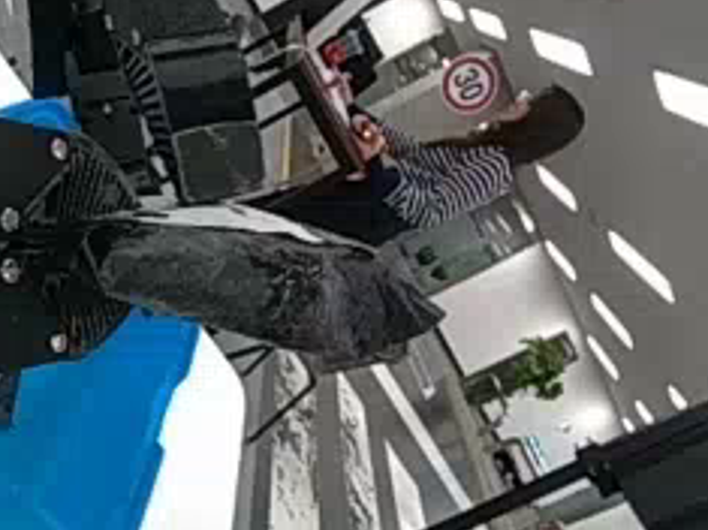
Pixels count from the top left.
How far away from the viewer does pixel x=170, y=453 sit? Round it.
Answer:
0.6 m
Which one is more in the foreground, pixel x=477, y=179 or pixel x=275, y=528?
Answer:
pixel x=477, y=179
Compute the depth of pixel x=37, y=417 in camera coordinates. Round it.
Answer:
0.5 m
